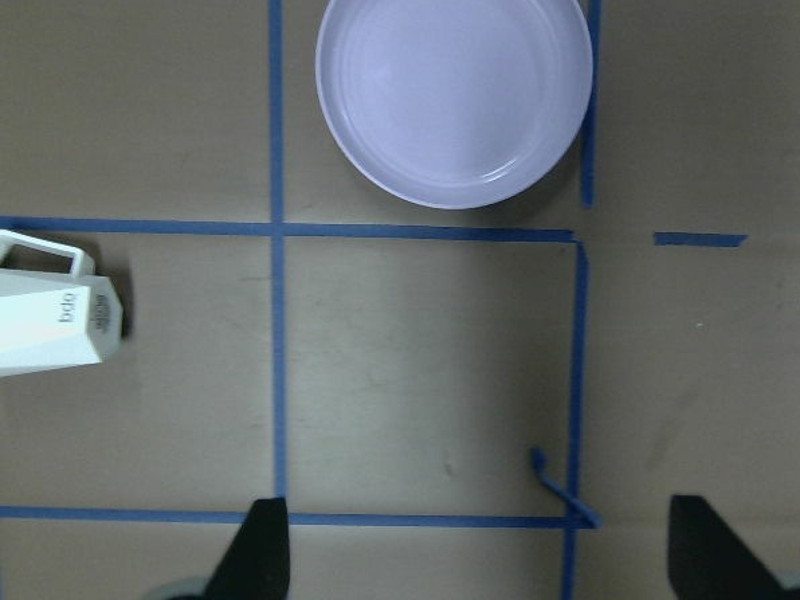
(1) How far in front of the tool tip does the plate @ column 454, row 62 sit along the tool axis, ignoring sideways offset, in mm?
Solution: Close to 328 millimetres.
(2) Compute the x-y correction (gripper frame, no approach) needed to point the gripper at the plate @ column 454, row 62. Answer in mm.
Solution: Go 3 millimetres right and 188 millimetres up.
